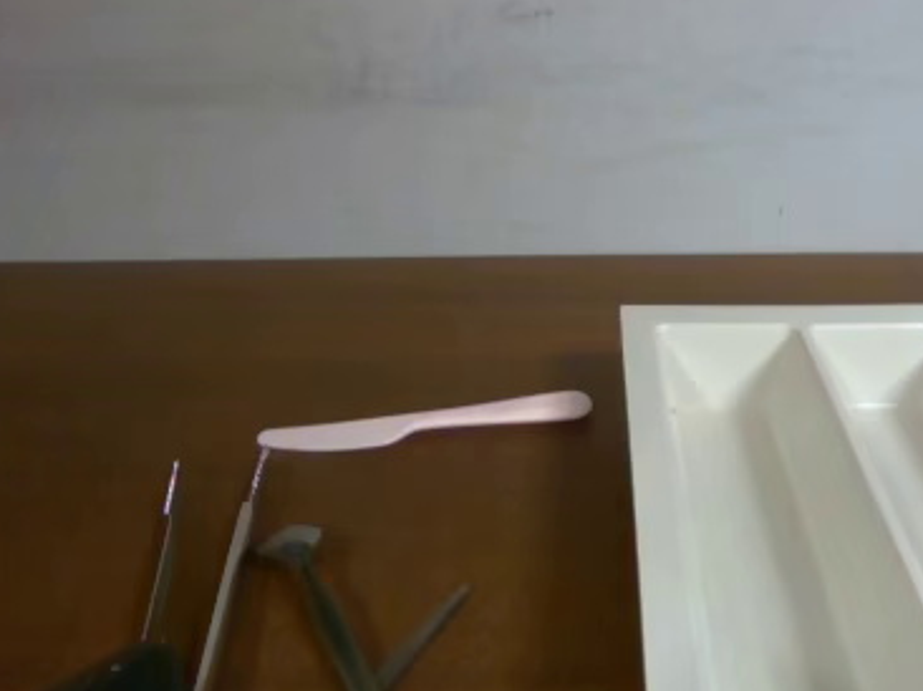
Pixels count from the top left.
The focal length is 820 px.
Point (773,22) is 16.3 centimetres above the tabletop.
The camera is 24.8 centimetres above the tabletop.
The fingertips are 16.9 centimetres off the tabletop.
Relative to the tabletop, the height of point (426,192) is 4.9 centimetres.
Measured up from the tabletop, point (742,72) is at 13.1 centimetres.
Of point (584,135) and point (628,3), point (628,3) is higher.
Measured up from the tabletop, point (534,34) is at 15.7 centimetres.
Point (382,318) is 0.0 centimetres above the tabletop.
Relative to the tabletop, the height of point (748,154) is 7.4 centimetres.
